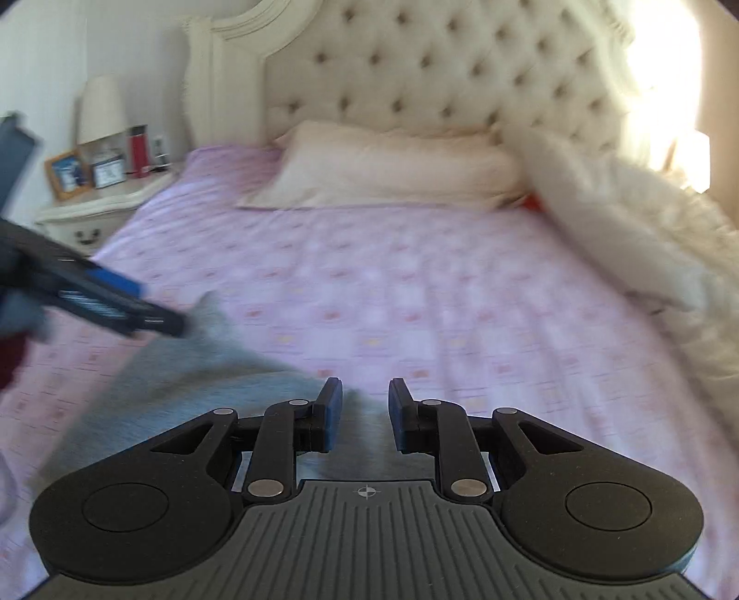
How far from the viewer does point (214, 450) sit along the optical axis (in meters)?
0.07

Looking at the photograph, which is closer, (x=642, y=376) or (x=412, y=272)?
(x=642, y=376)

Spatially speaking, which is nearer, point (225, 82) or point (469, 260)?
point (469, 260)

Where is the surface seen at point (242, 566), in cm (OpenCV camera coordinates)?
(-1.8, 3.8, 3.8)

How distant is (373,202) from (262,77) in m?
0.66

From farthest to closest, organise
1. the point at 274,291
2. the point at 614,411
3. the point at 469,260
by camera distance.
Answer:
the point at 469,260
the point at 274,291
the point at 614,411

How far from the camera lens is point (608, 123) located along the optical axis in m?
0.91

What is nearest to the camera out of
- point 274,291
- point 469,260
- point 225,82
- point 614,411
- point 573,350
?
point 614,411

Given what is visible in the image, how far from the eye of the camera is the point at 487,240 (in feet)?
1.80

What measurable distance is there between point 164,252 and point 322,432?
0.50 m

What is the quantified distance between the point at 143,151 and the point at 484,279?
1.10 m

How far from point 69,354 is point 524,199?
874mm

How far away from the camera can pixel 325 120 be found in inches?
37.27

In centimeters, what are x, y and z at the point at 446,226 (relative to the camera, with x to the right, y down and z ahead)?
(14.3, -14.3, 58.4)

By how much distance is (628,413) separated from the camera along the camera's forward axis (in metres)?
0.26

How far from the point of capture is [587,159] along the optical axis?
26.36 inches

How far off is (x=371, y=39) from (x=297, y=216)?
67.6 cm

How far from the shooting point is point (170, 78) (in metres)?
0.88

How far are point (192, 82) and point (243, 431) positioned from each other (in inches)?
47.86

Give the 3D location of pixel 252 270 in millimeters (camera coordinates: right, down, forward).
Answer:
(-145, -49, 431)

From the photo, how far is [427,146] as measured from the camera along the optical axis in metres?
0.74

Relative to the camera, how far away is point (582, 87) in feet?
2.76
